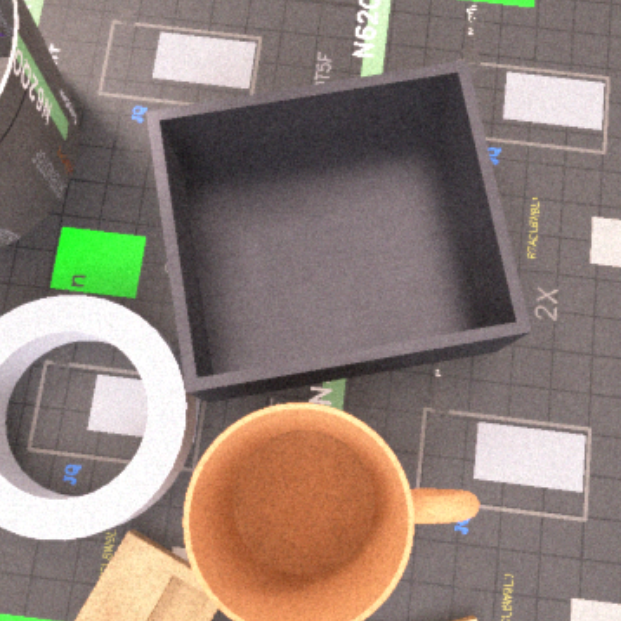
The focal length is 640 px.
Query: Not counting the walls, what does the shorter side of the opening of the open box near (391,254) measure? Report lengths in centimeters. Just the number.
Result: 11.6
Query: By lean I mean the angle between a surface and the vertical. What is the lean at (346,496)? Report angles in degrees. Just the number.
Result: 90
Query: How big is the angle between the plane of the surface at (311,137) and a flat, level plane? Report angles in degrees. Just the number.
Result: 89
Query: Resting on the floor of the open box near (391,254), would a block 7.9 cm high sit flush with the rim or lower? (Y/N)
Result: N.
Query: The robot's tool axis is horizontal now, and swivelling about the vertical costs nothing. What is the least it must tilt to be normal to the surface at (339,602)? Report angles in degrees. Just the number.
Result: 3
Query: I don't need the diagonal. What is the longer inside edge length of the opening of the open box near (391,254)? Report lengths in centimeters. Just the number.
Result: 13.5
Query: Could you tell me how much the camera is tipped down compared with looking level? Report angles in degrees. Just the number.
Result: 77
